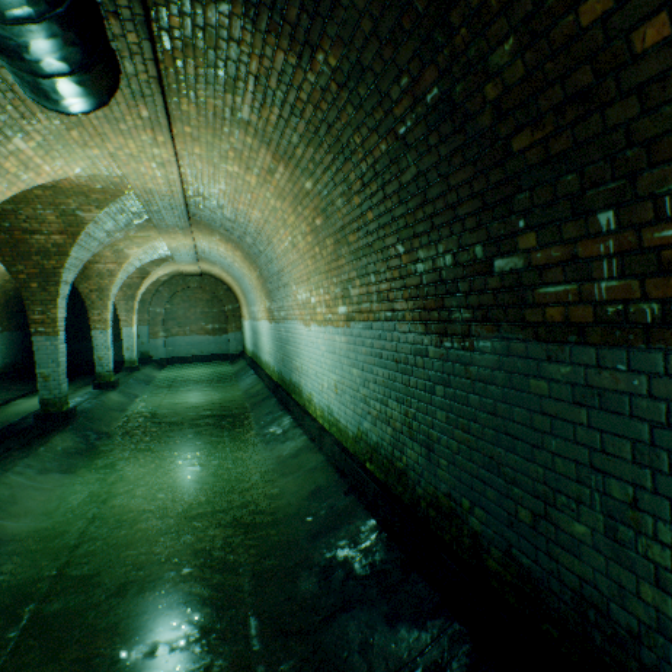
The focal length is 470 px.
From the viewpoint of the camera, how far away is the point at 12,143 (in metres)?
5.35

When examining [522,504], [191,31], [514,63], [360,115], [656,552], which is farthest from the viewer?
[191,31]

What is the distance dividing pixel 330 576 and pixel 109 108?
16.8 feet

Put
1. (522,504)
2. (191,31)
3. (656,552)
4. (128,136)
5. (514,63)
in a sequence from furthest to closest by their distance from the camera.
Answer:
(128,136) → (191,31) → (522,504) → (514,63) → (656,552)

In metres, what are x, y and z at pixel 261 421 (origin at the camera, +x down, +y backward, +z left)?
(1.82, -10.14, 1.57)

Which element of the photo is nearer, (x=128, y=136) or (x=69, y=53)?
(x=69, y=53)

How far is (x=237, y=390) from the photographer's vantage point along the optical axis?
1495 cm

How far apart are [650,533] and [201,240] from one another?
13.8 m

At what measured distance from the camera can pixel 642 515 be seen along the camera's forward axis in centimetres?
177

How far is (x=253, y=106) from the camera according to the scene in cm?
458

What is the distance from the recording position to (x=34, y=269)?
9625mm

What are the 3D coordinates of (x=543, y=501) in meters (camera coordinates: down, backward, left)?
(0.85, -2.35, -1.08)

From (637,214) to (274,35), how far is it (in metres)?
2.89

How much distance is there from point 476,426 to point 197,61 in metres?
3.91

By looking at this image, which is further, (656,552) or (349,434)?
(349,434)

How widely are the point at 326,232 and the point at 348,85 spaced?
2378 millimetres

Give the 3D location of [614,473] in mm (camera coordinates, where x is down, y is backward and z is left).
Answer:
(577, -1888, -1174)

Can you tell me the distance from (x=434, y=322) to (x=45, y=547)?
15.8ft

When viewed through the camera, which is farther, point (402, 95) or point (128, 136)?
point (128, 136)

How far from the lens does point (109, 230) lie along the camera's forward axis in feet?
34.3

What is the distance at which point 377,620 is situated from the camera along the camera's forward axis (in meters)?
3.33

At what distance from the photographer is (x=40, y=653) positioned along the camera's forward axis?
3722 millimetres

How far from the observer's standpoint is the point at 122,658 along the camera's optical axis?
3.59m
